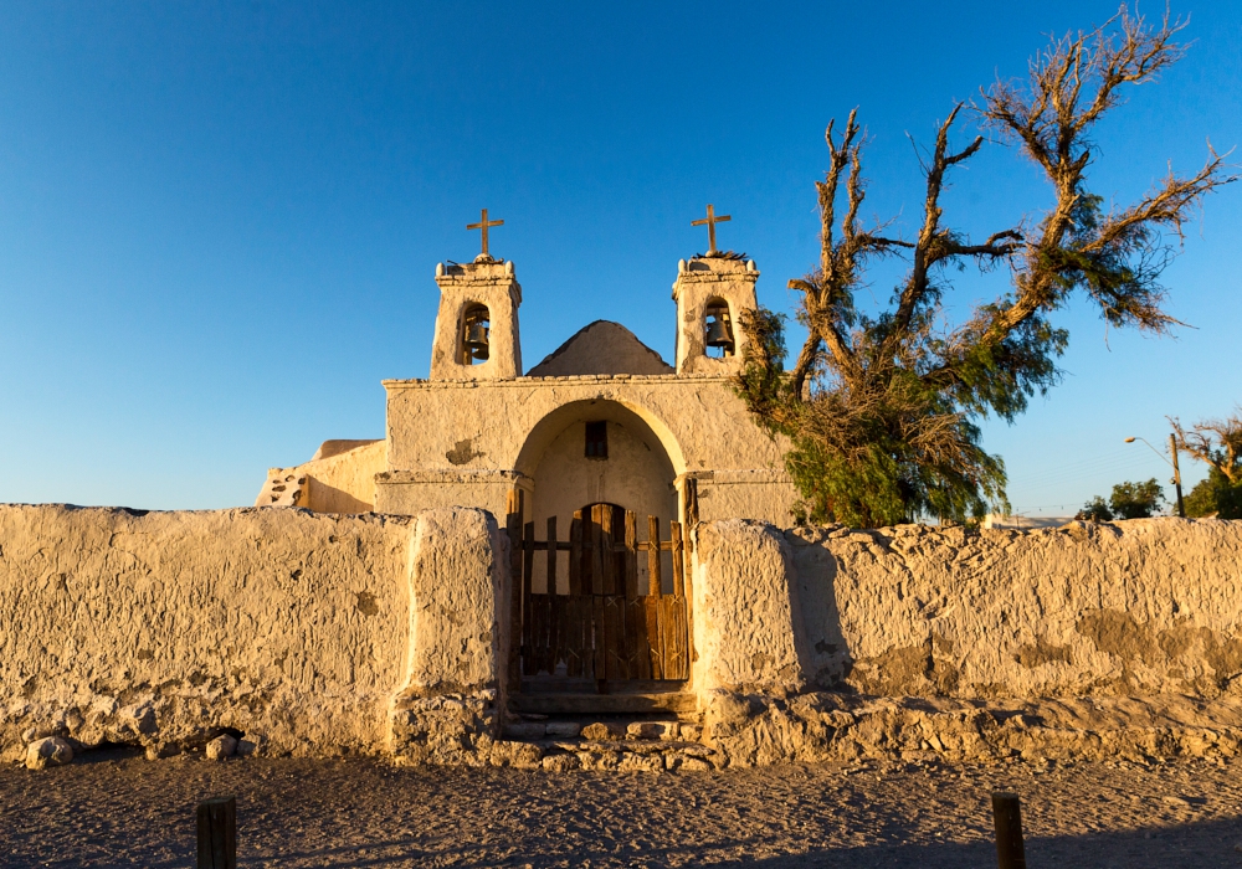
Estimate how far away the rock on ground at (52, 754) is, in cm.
490.2
